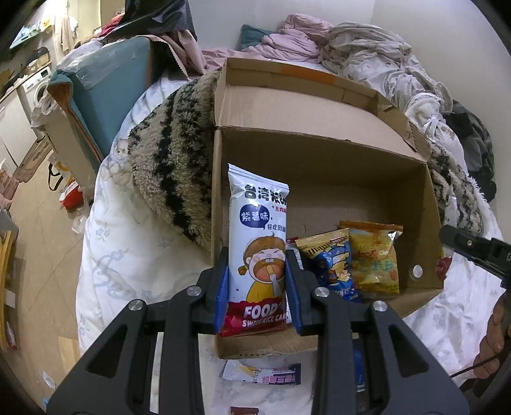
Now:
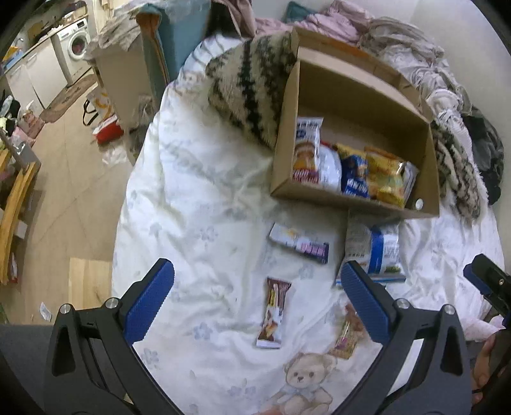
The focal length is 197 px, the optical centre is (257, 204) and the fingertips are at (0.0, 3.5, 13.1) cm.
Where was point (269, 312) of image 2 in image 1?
out of view
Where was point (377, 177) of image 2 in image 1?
[359, 264]
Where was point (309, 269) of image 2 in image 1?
[278, 392]
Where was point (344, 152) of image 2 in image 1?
[310, 250]
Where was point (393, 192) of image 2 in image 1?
[383, 280]
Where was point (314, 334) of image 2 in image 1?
out of view
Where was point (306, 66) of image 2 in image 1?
[233, 135]
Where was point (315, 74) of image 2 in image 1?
[251, 141]
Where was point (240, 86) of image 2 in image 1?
[157, 176]
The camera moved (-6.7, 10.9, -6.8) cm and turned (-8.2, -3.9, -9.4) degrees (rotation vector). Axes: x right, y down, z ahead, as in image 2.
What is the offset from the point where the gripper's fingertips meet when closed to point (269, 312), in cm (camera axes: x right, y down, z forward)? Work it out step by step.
Match in image 1: out of view, so can't triangulate
Estimated depth: about 20.5 cm
Right of the camera: about 1.5 cm
Down from the camera: about 12.6 cm
From the fingertips = (right, down, depth) - fingertips = (1.5, 12.6, 20.5) - (0.0, 3.5, 13.1) = (1.5, 9.1, 7.4) cm
Would the fingertips close on that exact spot? no
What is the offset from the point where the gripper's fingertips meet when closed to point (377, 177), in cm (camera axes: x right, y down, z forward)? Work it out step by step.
Match in image 1: (359, 264)
Lens distortion: too large to triangulate
Estimated depth: about 28.6 cm
Right of the camera: about 20.3 cm
Down from the camera: about -4.5 cm
From the fingertips = (right, down, depth) - fingertips = (20.3, -4.5, 28.6) - (0.0, 3.5, 13.1) = (20.3, -8.0, 15.5) cm
Would the fingertips close on that exact spot? no
